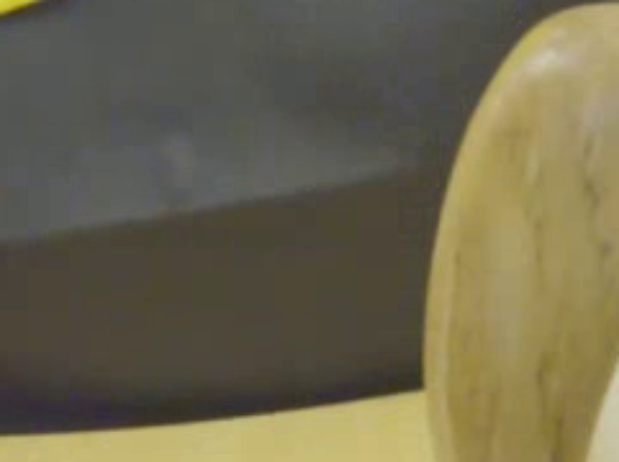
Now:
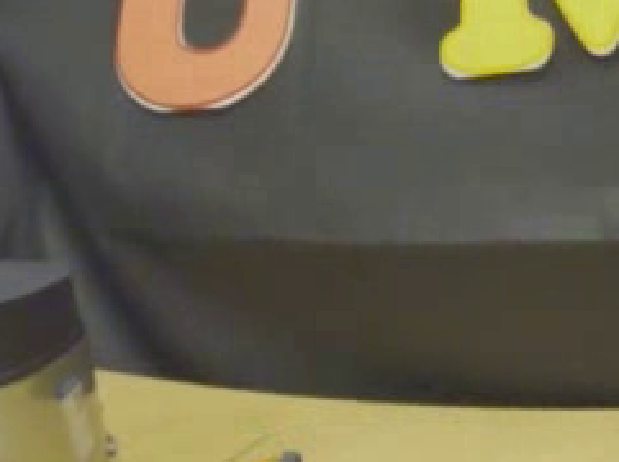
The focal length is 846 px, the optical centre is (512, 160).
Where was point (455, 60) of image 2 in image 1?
out of view
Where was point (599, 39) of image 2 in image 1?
out of view
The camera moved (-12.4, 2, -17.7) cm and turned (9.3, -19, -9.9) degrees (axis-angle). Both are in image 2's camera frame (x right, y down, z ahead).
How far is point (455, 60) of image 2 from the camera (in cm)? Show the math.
In image 1: out of view, so can't triangulate
Estimated depth ~ 77.9 cm
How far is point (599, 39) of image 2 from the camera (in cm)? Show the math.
In image 1: out of view, so can't triangulate
Estimated depth ~ 71.9 cm
